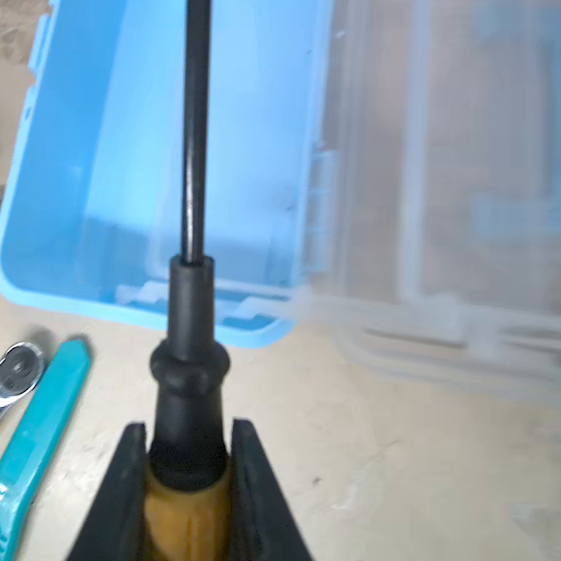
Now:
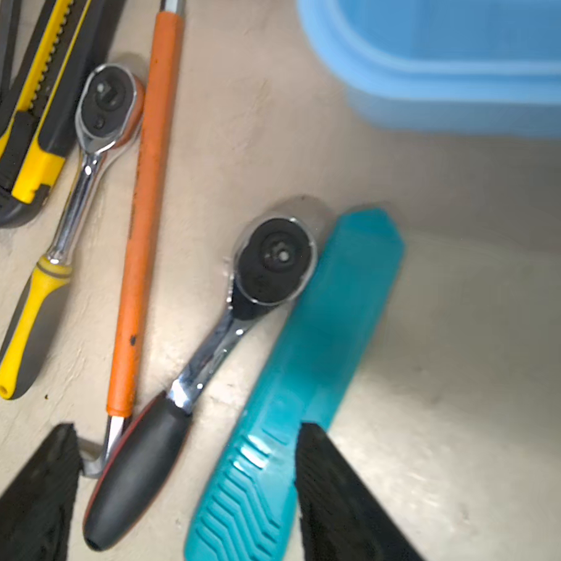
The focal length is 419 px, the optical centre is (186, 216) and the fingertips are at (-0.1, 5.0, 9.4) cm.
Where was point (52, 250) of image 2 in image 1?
out of view
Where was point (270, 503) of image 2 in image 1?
[1, 525]
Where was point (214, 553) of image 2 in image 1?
out of view
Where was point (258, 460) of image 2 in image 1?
out of view
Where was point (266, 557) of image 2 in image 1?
out of view
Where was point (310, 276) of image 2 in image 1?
[39, 378]
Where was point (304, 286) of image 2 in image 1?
[35, 384]
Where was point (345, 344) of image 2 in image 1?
[53, 419]
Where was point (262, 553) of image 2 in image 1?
out of view
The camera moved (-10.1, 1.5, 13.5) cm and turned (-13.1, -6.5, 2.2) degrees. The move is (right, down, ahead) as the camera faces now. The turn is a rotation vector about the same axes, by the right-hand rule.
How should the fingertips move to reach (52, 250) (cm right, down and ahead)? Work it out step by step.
In image 1: out of view, so can't triangulate
Estimated depth ≈ 18.5 cm
Right of the camera = (x − centre x) × depth ÷ focal length = (52 − 186) × 18.5 ÷ 419 = -5.9 cm
Down from the camera = (y − centre y) × depth ÷ focal length = (250 − 216) × 18.5 ÷ 419 = 1.5 cm
Offset = (right, down, depth) − fingertips = (-5.9, 1.5, 18.5) − (-0.1, 5.0, 9.4) = (-5.8, -3.5, 9.1) cm
Would the fingertips close on that exact spot? no
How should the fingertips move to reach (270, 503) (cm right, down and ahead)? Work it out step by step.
In image 1: (1, 525)
Lens distortion: small
With the camera's turn undone = (1, 525) rotated by (13.1, 6.5, -2.2) degrees = (82, 393)
Parallax in x = 82 − 270 = -188 px
Pixels from centre = 82 − 186 = -104 px
Depth = (focal length × move right − pixels from centre × move ahead) ÷ parallax = (419 × (-10.1) − (-104) × 13.5) ÷ (-188) = (-4231.9 − (-1404)) ÷ (-188) = -2827.9 ÷ (-188) = 15.0 cm
Right of the camera ≈ 3.0 cm
Down from the camera ≈ 9.6 cm
Offset = (right, down, depth) − fingertips = (3.0, 9.6, 15.0) − (-0.1, 5.0, 9.4) = (3.1, 4.6, 5.6) cm
Would the fingertips close on that exact spot? no
